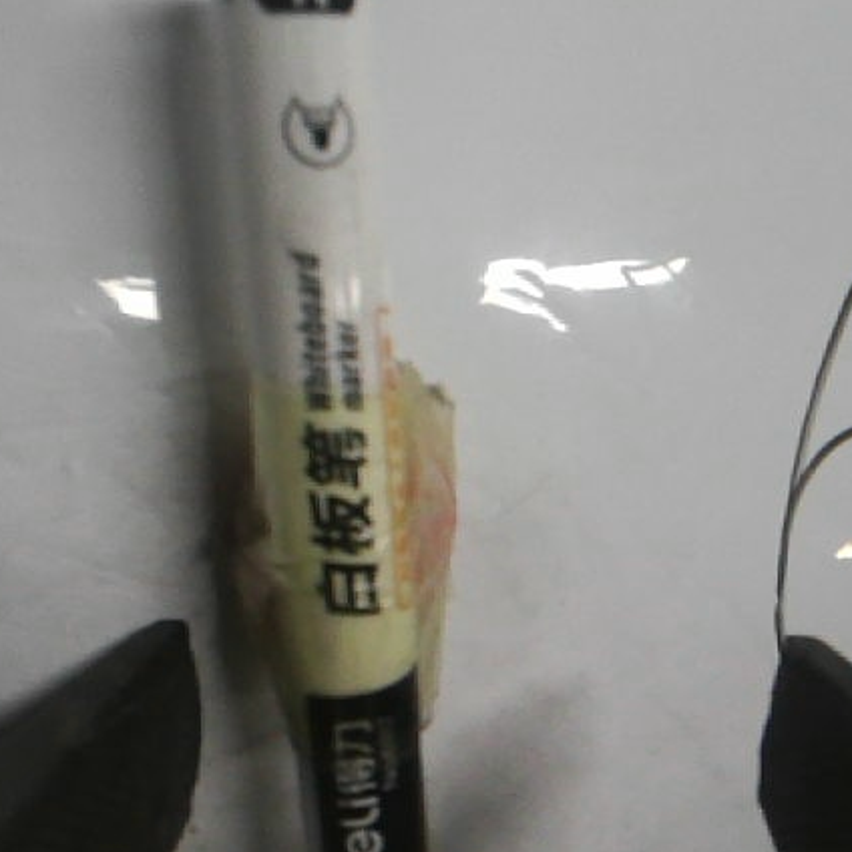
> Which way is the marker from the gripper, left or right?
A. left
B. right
A
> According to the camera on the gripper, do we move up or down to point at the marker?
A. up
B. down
A
